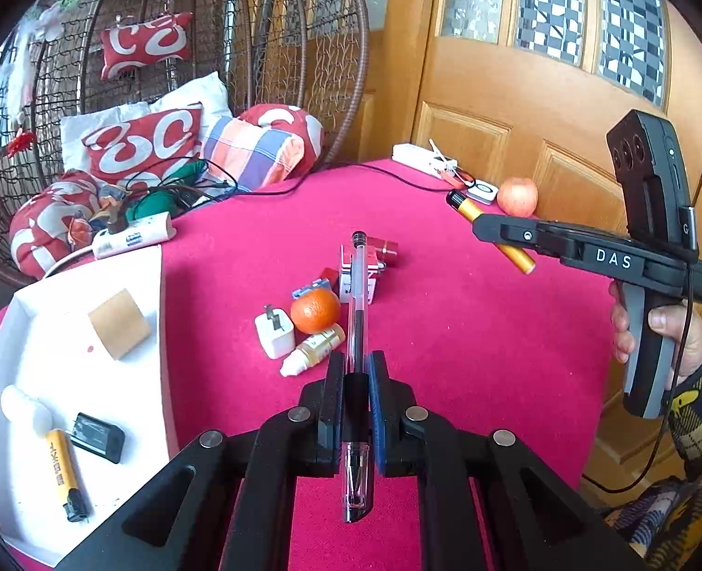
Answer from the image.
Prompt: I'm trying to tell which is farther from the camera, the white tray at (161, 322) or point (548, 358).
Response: point (548, 358)

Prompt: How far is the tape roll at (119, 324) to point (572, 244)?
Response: ~318 millimetres

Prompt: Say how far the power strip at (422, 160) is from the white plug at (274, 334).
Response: ~551 millimetres

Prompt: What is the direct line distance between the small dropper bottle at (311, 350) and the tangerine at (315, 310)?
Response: ~31 millimetres

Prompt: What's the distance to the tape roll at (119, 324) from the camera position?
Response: ~178 millimetres

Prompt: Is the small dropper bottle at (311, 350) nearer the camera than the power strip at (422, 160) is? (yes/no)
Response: yes

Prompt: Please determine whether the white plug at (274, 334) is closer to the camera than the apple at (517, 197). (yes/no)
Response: yes

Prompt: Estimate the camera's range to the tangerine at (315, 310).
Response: ~214 millimetres

